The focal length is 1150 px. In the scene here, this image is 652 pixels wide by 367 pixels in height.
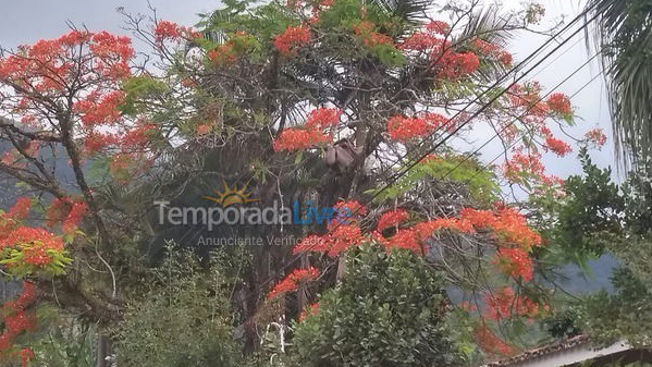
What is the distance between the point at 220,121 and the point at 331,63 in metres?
2.28

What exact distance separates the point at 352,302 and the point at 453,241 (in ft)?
17.9

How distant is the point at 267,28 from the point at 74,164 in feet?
12.8

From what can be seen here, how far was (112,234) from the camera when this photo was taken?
20.3 m

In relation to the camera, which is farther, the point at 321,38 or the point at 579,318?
the point at 321,38

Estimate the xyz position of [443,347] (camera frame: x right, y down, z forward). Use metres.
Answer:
(1.29, 1.80, 12.65)

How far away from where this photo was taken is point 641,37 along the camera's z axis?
12.3 metres

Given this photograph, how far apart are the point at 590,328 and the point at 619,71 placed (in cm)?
271

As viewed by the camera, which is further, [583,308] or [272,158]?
[272,158]

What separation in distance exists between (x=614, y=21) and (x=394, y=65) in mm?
7230

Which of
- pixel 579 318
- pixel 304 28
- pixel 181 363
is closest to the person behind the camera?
pixel 579 318

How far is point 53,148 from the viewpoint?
1973cm

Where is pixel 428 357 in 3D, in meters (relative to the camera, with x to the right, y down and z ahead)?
(1.11, 1.90, 12.53)

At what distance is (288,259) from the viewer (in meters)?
20.5

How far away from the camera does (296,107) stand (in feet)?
65.2

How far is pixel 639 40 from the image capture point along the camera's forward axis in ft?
40.2

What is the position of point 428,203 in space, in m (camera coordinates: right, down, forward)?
(1.60, 0.31, 18.11)

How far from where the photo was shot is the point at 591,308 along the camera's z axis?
1199 cm

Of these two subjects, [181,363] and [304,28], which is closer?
[181,363]

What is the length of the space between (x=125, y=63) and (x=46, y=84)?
1.40 m

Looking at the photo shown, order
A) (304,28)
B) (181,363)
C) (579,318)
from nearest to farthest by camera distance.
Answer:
(579,318)
(181,363)
(304,28)

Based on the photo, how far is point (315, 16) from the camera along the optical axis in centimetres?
1927

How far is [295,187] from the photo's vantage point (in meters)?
20.4
